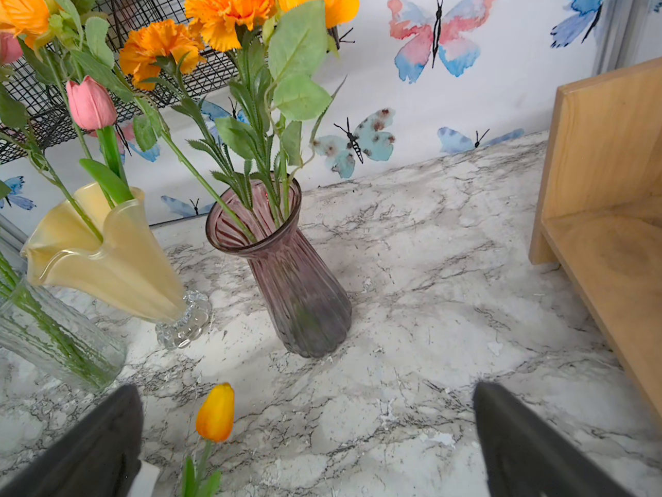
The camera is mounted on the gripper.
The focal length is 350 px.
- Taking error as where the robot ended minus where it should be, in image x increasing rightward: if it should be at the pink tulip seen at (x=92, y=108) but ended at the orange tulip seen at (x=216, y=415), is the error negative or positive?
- positive
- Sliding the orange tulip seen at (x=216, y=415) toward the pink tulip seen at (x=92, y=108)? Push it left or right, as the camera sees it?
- left
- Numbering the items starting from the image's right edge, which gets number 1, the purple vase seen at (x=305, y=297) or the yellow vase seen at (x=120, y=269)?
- the purple vase
